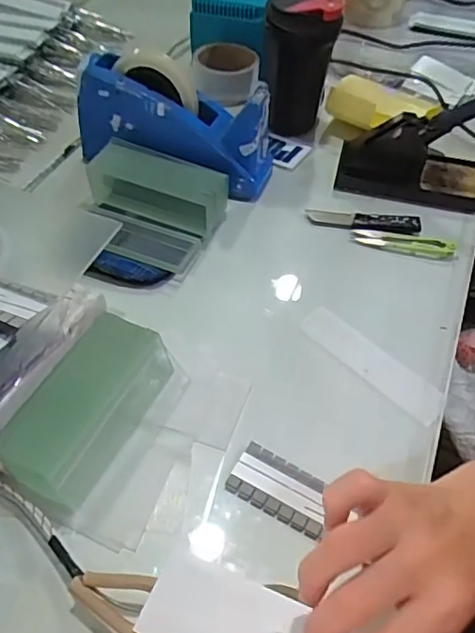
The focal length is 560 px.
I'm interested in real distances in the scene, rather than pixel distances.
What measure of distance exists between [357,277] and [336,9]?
0.947 ft

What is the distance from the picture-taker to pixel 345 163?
2.172 feet

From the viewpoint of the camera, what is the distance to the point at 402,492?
0.949 feet

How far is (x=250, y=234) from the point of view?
0.59 m

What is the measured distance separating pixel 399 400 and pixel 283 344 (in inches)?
4.29

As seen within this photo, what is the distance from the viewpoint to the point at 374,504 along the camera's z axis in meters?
0.27

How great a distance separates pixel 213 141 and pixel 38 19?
413mm

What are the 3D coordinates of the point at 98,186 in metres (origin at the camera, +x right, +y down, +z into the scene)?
(-0.146, -0.135, 0.583)

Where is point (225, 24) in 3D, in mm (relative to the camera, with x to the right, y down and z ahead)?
(-17, -389, 761)

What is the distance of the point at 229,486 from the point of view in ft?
1.31

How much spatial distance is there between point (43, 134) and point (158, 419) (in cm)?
41.9

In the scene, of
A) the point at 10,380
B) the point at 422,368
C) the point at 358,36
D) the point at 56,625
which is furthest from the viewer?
the point at 358,36

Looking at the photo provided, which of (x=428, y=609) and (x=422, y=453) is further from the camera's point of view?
(x=422, y=453)

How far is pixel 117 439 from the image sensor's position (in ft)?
1.38

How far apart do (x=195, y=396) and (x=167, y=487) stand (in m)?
0.08

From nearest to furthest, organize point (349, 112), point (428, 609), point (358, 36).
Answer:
point (428, 609) → point (349, 112) → point (358, 36)

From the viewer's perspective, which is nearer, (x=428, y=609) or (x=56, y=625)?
(x=428, y=609)

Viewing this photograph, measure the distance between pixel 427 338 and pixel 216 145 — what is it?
29.3 centimetres

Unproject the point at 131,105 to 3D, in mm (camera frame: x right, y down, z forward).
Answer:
(-112, -222, 593)

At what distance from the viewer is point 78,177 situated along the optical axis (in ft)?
2.14

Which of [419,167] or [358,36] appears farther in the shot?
[358,36]

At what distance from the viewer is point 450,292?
21.71 inches

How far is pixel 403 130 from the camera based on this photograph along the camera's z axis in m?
0.63
